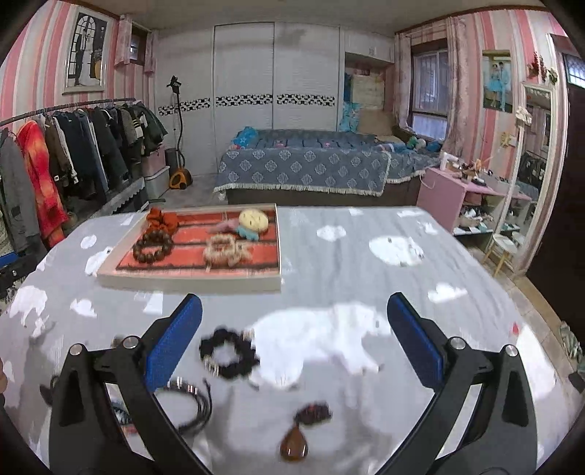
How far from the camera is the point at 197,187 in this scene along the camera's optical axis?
3023 mm

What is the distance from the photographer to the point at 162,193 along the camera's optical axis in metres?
2.801

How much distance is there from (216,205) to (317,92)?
2350mm

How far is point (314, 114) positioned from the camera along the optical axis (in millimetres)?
3243

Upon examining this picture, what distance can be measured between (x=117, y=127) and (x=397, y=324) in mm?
2324

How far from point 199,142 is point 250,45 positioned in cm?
179.2

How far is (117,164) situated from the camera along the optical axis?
142.9 centimetres

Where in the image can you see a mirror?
(534, 164)

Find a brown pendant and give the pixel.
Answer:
[294, 444]

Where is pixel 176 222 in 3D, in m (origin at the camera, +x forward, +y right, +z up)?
(0.472, -0.265, 0.023)

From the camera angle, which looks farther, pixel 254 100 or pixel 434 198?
pixel 254 100

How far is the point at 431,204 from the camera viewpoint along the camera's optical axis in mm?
1656

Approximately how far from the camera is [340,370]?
0.690 ft

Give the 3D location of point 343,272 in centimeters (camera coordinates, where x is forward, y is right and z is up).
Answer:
(35.7, 8.3, -6.5)

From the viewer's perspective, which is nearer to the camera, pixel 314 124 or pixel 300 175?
pixel 300 175

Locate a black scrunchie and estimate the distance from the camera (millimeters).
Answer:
(229,356), 227 millimeters

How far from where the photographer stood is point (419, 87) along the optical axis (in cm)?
259.9

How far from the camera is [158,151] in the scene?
257.0 centimetres

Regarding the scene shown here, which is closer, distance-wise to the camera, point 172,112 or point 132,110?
point 132,110

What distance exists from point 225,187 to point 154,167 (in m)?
1.764
